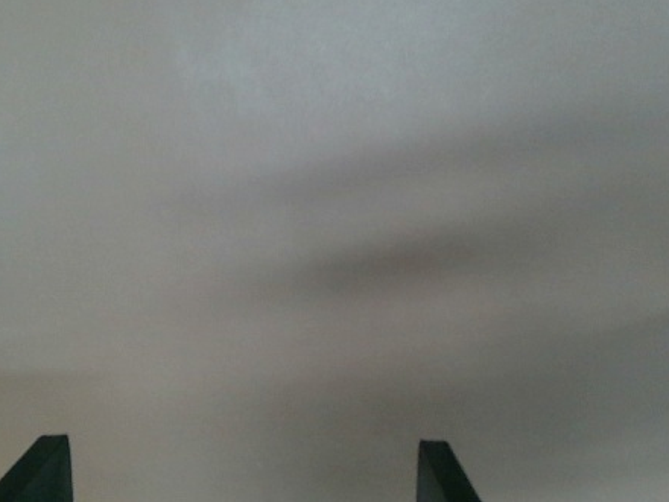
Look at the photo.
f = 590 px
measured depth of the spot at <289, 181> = 19 in.
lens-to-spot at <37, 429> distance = 22 in.
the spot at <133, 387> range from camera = 21 in.
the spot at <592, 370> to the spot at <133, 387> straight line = 16 in.
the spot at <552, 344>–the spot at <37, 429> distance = 19 in.
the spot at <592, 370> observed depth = 20 in.
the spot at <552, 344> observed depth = 20 in.
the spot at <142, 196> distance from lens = 20 in.
